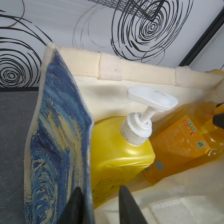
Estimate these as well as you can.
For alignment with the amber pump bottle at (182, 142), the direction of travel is right.
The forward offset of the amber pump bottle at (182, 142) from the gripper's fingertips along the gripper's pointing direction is 6 inches.
